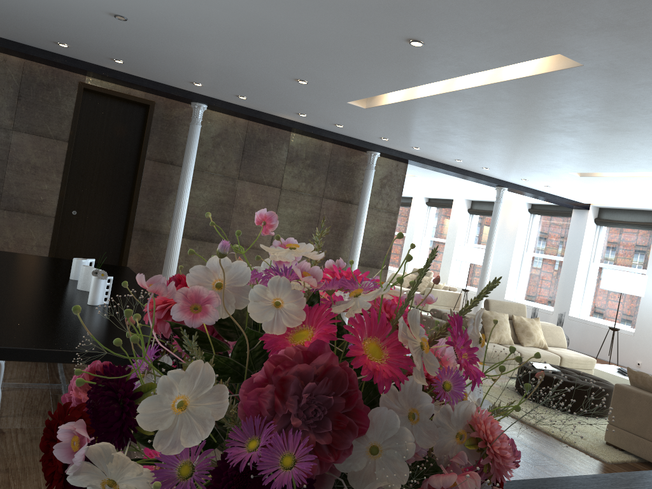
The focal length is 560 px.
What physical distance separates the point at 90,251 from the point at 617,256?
980 centimetres

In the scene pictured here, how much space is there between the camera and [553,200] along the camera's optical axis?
11.2m

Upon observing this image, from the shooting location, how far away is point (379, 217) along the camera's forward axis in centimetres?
977

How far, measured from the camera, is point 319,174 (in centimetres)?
914

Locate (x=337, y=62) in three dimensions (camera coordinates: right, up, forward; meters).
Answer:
(0.11, 1.65, 5.11)

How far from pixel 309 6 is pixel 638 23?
2086 millimetres

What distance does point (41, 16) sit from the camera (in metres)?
5.40

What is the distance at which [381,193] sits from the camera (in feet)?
32.0

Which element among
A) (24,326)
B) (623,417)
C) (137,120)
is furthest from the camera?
(137,120)

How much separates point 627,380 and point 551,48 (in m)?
5.92

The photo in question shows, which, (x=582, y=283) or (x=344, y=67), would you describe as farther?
(x=582, y=283)

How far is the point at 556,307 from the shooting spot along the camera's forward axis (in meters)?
12.0

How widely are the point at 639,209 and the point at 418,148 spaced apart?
204 inches

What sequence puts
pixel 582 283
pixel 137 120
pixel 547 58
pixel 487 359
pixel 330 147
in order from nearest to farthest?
pixel 547 58, pixel 487 359, pixel 137 120, pixel 330 147, pixel 582 283

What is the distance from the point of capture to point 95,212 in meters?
7.84

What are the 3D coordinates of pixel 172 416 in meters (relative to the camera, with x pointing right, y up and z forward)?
(-0.11, -0.13, 0.41)

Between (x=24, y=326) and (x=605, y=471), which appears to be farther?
(x=605, y=471)

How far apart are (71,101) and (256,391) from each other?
7888 millimetres

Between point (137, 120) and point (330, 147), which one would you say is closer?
point (137, 120)

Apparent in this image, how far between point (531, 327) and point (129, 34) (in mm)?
6370

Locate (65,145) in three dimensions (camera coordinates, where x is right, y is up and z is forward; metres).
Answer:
(-3.40, 1.29, 7.37)

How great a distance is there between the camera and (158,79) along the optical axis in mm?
7265

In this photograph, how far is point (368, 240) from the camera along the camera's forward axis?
382 inches
